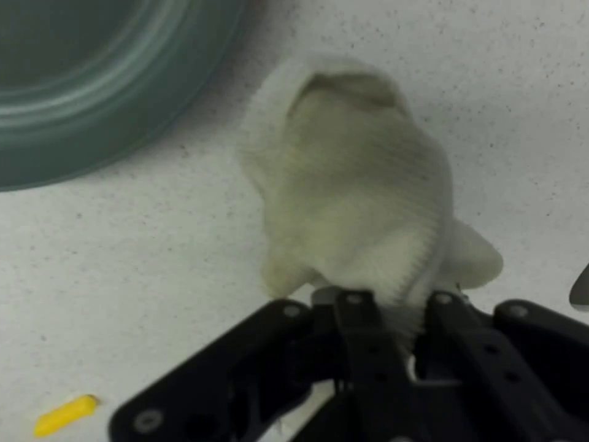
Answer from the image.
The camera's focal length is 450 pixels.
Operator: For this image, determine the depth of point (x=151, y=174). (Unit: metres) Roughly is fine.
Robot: 0.25 metres
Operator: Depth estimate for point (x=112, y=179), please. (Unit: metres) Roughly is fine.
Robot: 0.24 metres
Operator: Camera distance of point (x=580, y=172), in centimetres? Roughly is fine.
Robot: 31 centimetres
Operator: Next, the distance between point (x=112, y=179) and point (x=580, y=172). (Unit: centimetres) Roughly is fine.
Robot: 30 centimetres
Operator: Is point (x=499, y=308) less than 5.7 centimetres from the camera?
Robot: No
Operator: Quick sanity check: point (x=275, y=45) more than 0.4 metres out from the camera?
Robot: No
